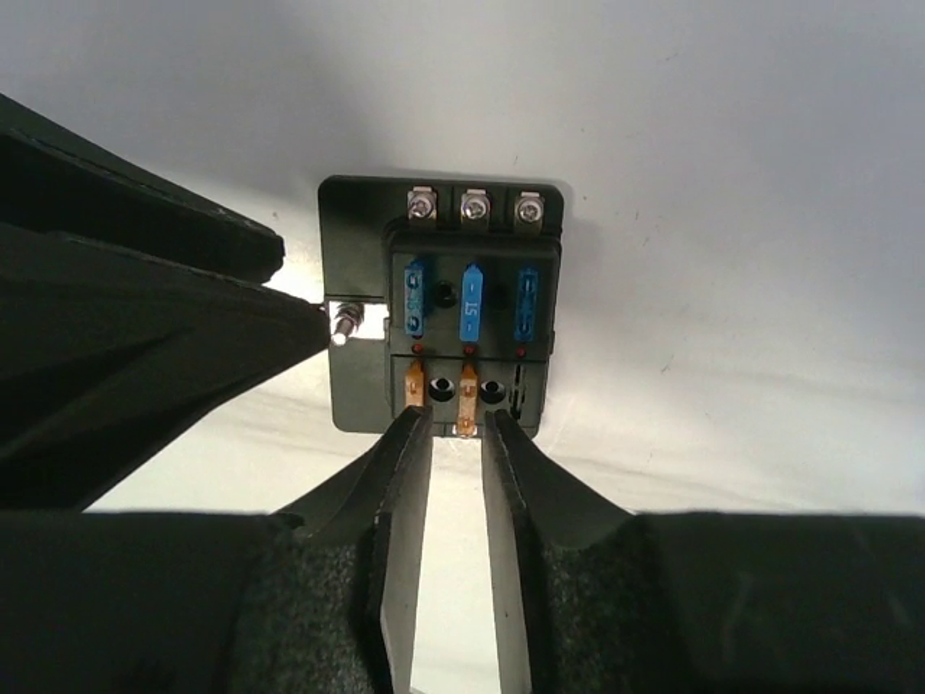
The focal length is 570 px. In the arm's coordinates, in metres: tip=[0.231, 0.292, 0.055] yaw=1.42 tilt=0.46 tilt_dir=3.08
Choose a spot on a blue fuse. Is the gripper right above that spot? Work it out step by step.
Blue fuse: at (470, 317)
Where the gripper would land: (451, 380)
Gap right in the picture ~ 0.006 m
Gap up in the picture ~ 0.022 m
Picture right, in the arm's axes = (cos(yaw), sin(yaw)) = (cos(1.42), sin(1.42)) = (0.150, 0.989)
Picture up, in the arm's axes = (-sin(yaw), cos(yaw)) = (-0.989, 0.150)
Move = gap right * picture right + gap up * picture up = 0.006 * (0.150, 0.989) + 0.022 * (-0.989, 0.150) = (-0.021, 0.009) m
New position = tip + move = (0.231, 0.292) + (-0.021, 0.009) = (0.210, 0.301) m
Length of the move = sqrt((-0.021)**2 + 0.009**2) = 0.023 m
Lined up (within 0.02 m)? 0.023 >= 0.02, so no
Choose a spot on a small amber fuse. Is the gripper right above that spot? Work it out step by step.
Small amber fuse: at (470, 379)
Where the gripper would land: (451, 380)
Gap right in the picture ~ 0.006 m
Gap up in the picture ~ 0.002 m
Picture right, in the arm's axes = (cos(yaw), sin(yaw)) = (cos(1.42), sin(1.42)) = (0.150, 0.989)
Picture up, in the arm's axes = (-sin(yaw), cos(yaw)) = (-0.989, 0.150)
Move = gap right * picture right + gap up * picture up = 0.006 * (0.150, 0.989) + 0.002 * (-0.989, 0.150) = (-0.001, 0.006) m
New position = tip + move = (0.231, 0.292) + (-0.001, 0.006) = (0.230, 0.298) m
Length of the move = sqrt((-0.001)**2 + 0.006**2) = 0.006 m
Lined up (within 0.02 m)? 0.006 < 0.02, so yes
